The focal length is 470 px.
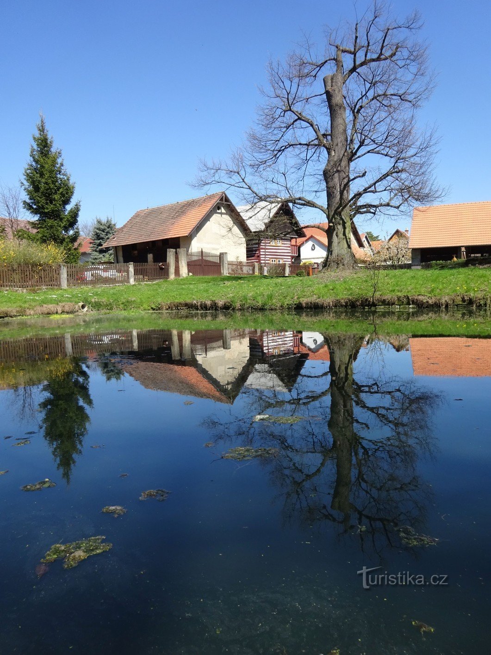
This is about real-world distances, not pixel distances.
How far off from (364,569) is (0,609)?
152 cm

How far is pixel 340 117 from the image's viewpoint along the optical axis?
68.7ft

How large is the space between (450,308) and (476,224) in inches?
964

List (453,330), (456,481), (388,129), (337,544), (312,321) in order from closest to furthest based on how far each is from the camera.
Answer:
(337,544) < (456,481) < (453,330) < (312,321) < (388,129)

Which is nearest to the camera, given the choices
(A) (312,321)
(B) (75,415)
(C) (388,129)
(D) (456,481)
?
(D) (456,481)

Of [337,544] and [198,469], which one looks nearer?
[337,544]

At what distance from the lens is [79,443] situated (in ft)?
12.4

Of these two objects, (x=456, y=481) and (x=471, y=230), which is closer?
(x=456, y=481)

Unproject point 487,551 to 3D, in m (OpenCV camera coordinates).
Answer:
(1.10, 1.02, 2.13)

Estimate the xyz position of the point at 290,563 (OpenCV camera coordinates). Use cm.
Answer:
(20, 105, 209)

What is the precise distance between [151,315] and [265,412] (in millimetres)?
13822

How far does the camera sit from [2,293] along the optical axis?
821 inches

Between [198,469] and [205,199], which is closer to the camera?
[198,469]

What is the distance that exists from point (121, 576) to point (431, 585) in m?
1.33

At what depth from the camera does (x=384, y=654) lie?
162cm

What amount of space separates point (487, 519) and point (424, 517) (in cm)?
31

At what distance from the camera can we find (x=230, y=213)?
37406 millimetres

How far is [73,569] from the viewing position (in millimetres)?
2150

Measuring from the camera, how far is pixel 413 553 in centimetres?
214

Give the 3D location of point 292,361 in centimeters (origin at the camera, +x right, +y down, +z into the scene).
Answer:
(69, 50, 684)

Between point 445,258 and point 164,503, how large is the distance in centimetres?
3672

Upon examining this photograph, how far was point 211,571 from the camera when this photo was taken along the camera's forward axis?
2.07 m

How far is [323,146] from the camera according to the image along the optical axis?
2173 centimetres
